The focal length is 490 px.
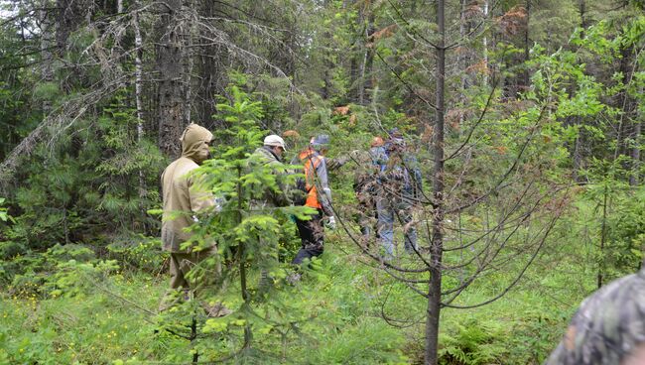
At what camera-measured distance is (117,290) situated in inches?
150

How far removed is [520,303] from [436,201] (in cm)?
253

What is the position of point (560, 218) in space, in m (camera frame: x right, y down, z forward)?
(1.74, 0.27, 3.61)

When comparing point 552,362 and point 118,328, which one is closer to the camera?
point 552,362

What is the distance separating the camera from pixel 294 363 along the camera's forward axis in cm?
298

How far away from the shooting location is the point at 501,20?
354 cm

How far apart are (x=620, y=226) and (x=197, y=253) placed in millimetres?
4046

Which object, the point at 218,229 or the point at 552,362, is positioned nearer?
the point at 552,362

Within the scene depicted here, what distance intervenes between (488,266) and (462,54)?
1648 millimetres

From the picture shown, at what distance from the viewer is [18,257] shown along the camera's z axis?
858 centimetres

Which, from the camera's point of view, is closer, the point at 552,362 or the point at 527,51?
the point at 552,362

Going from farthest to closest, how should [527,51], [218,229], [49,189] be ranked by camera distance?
[527,51] > [49,189] > [218,229]

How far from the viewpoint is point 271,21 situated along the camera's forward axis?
11.2m

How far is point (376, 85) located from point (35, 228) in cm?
759

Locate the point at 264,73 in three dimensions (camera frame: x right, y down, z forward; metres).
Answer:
(-1.04, -1.94, 8.81)

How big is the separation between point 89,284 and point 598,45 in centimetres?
668

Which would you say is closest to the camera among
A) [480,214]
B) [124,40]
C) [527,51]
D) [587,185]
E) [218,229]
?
[218,229]

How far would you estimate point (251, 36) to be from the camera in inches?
373

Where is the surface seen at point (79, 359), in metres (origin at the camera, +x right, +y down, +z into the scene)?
(-2.39, 1.74, 4.85)

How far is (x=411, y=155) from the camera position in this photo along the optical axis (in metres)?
3.72

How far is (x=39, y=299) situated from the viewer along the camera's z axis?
24.0 ft

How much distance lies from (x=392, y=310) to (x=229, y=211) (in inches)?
92.0

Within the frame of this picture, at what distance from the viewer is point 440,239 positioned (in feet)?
12.1
